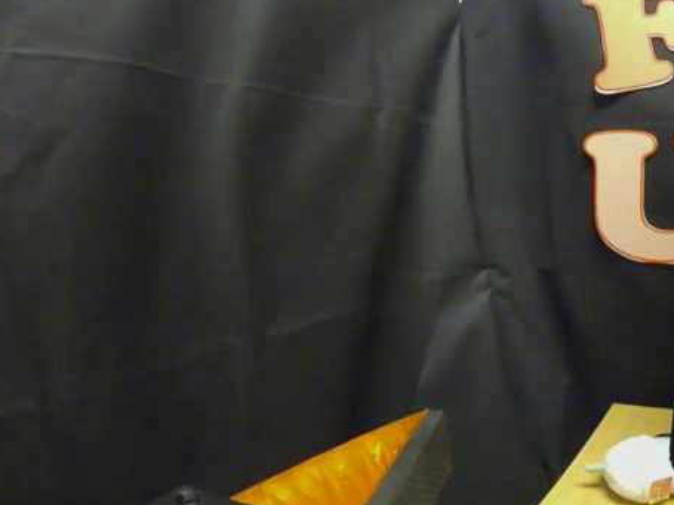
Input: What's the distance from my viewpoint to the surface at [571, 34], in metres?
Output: 0.880 m
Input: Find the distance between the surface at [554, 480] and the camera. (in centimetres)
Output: 105.9 cm
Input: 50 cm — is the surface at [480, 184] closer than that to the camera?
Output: no
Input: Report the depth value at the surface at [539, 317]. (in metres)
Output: 1.027 m
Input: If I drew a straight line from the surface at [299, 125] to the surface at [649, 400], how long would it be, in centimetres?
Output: 99.6 cm
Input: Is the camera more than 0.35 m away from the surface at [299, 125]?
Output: yes
